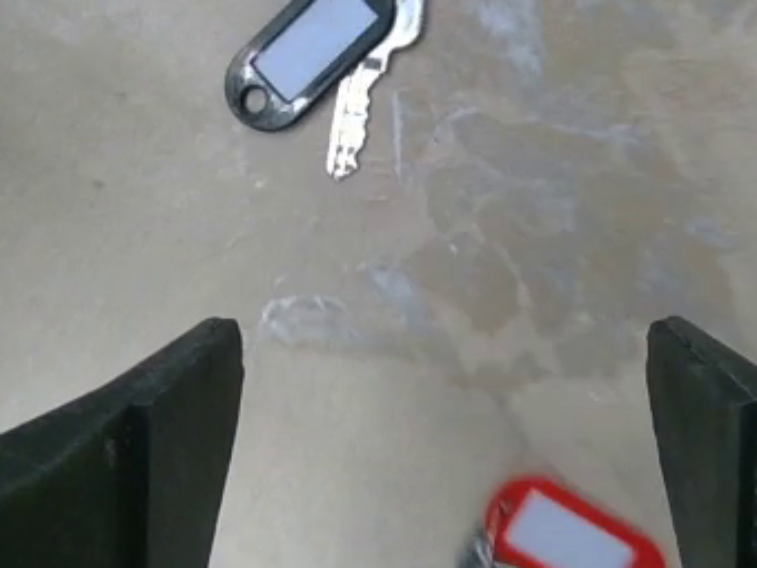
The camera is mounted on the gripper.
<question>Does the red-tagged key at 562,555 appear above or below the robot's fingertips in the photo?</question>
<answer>The red-tagged key at 562,555 appears below the robot's fingertips in the photo.</answer>
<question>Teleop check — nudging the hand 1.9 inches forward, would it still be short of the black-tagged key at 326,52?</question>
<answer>yes</answer>
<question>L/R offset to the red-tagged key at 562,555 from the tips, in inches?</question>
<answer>1.1 inches to the right to line up with the red-tagged key at 562,555.</answer>
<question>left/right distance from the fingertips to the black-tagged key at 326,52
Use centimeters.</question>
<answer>2.9 centimeters to the left, roughly.</answer>
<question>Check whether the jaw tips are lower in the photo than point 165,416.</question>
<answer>No.</answer>
